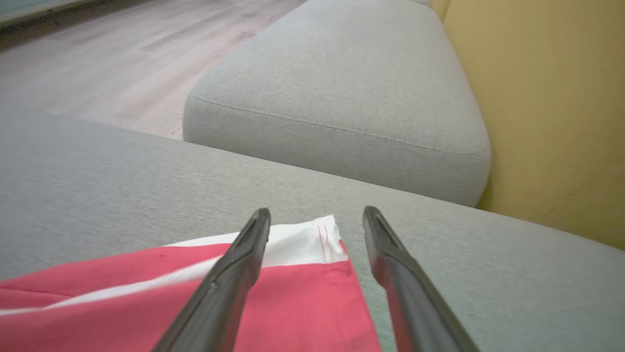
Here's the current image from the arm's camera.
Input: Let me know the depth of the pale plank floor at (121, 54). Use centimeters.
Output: 134.7 centimeters
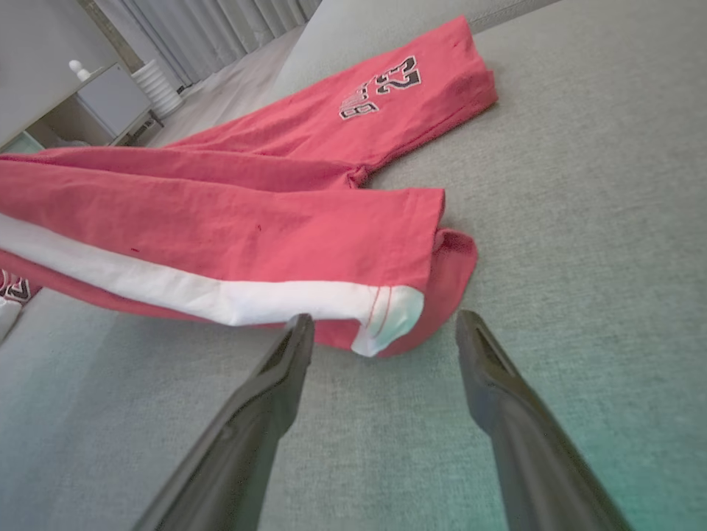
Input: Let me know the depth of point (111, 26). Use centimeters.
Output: 286.5 centimeters
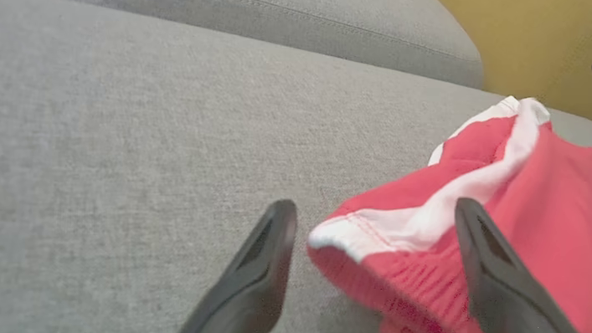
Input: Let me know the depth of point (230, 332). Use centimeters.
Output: 7.1 centimeters
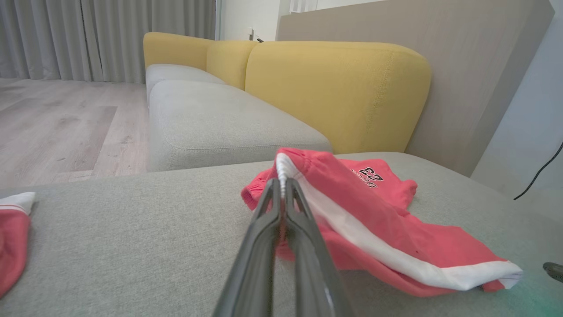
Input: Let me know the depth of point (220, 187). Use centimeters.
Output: 31.0 centimeters
